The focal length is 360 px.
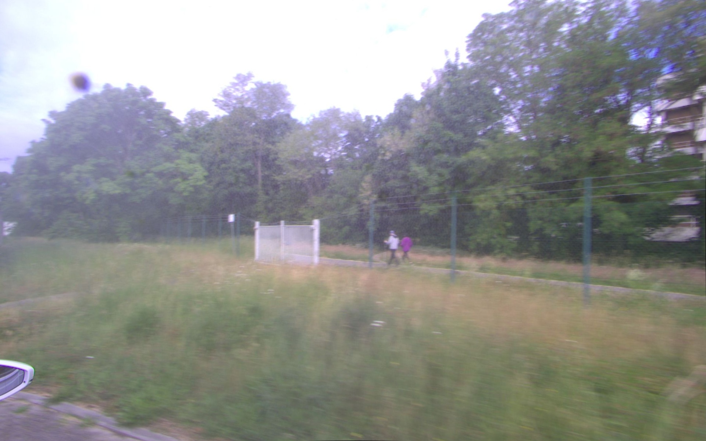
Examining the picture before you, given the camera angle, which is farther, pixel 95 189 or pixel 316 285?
pixel 95 189

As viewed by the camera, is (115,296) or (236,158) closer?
(115,296)

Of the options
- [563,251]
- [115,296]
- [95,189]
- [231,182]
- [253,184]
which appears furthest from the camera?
[253,184]

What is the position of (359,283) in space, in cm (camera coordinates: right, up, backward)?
(11, -96, -641)

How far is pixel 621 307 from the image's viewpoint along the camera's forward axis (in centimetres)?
640

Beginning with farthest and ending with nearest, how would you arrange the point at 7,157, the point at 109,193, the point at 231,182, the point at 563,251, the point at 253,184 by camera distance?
the point at 253,184
the point at 231,182
the point at 109,193
the point at 563,251
the point at 7,157

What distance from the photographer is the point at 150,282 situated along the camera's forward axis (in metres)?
6.49

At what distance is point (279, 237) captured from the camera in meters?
16.1

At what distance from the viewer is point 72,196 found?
29560 millimetres

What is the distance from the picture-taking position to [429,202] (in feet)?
70.3

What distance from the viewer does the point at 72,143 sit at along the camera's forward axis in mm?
27297

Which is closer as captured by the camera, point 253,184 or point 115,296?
point 115,296

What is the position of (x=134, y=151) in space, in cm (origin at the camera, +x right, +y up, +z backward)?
(-1965, 652, -3231)

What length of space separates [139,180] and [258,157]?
769 inches

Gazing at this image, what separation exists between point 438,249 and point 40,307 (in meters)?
21.6

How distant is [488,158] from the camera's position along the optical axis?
1632 cm

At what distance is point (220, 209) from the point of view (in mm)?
59987

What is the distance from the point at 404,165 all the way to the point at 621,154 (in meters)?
13.5

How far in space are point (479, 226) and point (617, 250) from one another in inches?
255

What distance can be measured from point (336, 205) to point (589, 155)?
20552 mm

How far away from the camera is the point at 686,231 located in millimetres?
25074

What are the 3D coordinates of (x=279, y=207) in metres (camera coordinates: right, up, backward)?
(-9.26, 2.40, -45.12)

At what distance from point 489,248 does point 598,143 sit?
1017 cm
